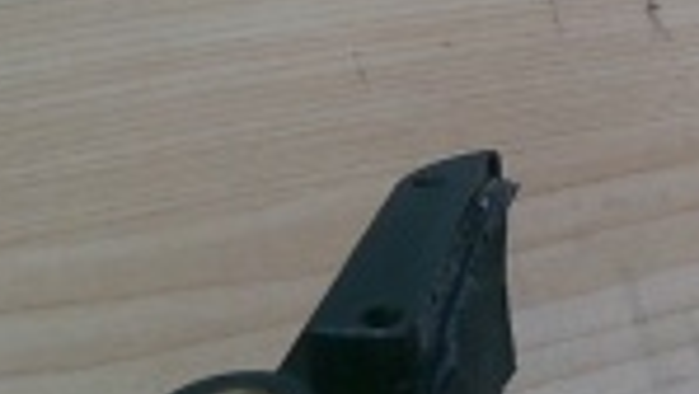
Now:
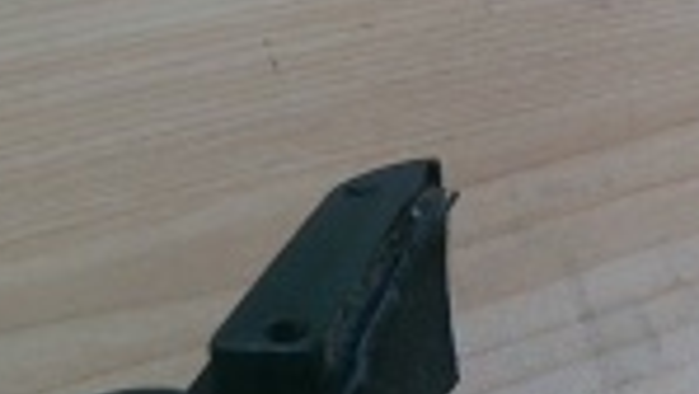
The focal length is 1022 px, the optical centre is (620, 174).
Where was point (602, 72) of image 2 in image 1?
[664, 98]
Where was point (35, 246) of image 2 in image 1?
[139, 225]
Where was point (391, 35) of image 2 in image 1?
[470, 53]
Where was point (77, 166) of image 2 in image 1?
[180, 156]
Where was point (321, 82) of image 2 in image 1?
[404, 92]
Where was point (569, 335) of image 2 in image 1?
[623, 336]
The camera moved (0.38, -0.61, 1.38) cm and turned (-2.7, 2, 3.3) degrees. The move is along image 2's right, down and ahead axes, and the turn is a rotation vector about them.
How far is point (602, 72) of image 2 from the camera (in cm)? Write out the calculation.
In image 1: (664, 98)
Lens distortion: small
With the camera's turn undone = (664, 98) rotated by (2.7, -2, -3.3) degrees = (623, 48)
Shift in y = 48 − 72 = -24 px
Pixels from centre = 48 − 174 = -126 px
Depth = (focal length × move down − pixels from centre × move ahead) / shift = (1022 × (-0.61) − (-126) × 1.38) / (-24) = (-623.42 − (-173.88)) / (-24) = -449.54 / (-24) = 18.7 cm
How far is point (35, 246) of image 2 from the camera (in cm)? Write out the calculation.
In image 1: (139, 225)
Lens distortion: small
With the camera's turn undone = (139, 225) rotated by (2.7, -2, -3.3) degrees = (98, 206)
Shift in x = 98 − 35 = 63 px
Pixels from centre = 98 − 620 = -522 px
Depth = (focal length × move right − pixels from centre × move ahead) / shift = (1022 × 0.38 − (-522) × 1.38) / 63 = (388.36 − (-720.36)) / 63 = 1108.72 / 63 = 17.6 cm
